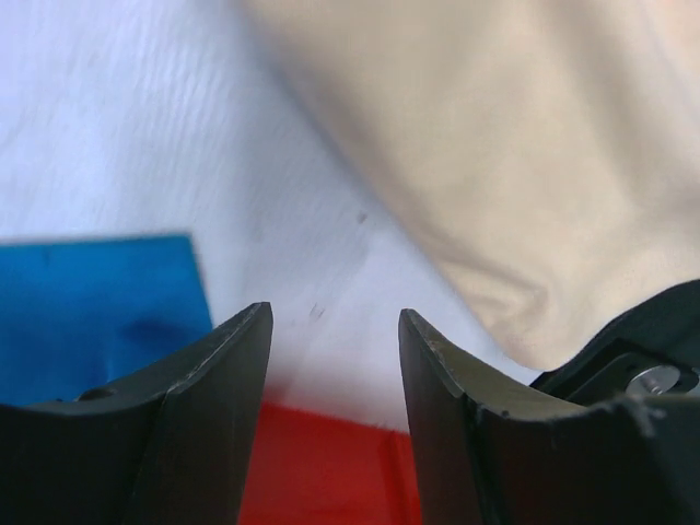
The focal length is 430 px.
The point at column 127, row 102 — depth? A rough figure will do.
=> 135 mm
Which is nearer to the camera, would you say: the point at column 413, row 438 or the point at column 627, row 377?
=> the point at column 413, row 438
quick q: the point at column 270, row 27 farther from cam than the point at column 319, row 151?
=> no
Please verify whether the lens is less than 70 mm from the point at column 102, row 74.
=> no
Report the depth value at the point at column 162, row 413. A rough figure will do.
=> 67 mm
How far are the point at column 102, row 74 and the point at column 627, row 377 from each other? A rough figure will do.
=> 284 mm
